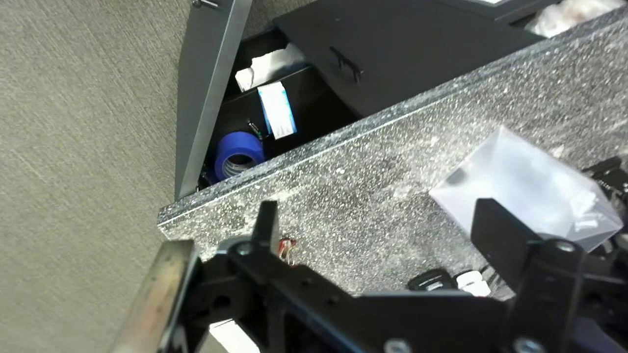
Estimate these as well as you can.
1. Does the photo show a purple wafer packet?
no
2. Check whether the camera can see a frosted box.
yes
